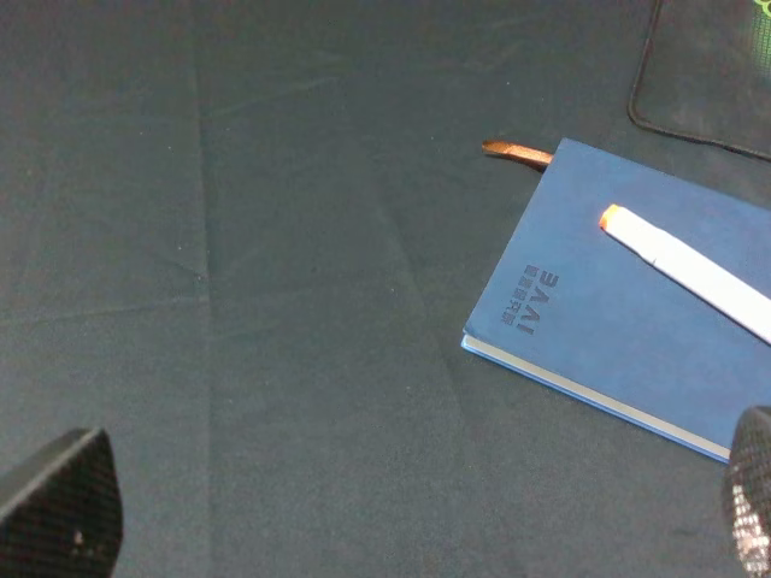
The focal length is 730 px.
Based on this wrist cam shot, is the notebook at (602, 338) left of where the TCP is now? No
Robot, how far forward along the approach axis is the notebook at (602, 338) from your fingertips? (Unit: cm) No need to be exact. ~23 cm
